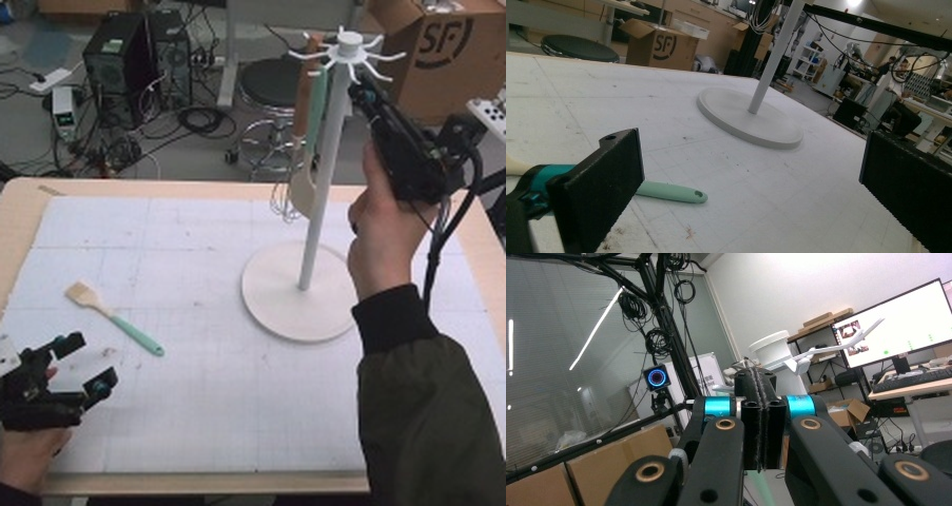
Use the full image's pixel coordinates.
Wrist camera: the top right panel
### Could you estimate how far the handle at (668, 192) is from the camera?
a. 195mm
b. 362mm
a.

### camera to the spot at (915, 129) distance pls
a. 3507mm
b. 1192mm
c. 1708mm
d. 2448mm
a.

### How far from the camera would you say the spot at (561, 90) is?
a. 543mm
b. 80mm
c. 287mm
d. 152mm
c.

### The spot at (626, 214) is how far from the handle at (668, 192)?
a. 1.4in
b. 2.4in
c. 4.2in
a.

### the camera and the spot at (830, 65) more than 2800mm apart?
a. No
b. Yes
b.

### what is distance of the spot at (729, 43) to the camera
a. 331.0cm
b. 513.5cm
a.

